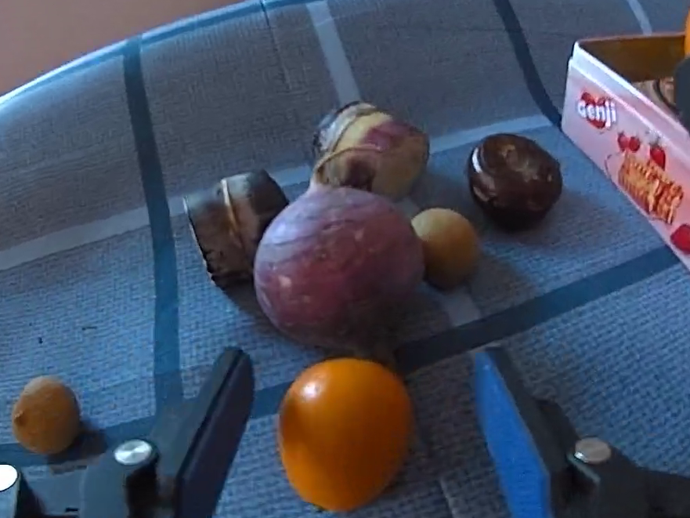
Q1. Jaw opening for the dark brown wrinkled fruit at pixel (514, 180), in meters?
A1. I'd say 0.039 m.

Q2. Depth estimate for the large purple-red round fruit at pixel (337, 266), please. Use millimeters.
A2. Roughly 126 mm.

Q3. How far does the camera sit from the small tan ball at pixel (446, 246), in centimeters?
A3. Its depth is about 16.0 cm.

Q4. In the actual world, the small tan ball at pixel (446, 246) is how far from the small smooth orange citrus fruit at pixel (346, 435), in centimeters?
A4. ~7.6 cm

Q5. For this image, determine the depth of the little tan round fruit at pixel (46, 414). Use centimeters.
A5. I'd estimate 12.5 cm.

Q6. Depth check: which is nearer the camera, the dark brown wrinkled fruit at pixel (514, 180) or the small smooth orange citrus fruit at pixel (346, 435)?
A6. Looks like the small smooth orange citrus fruit.

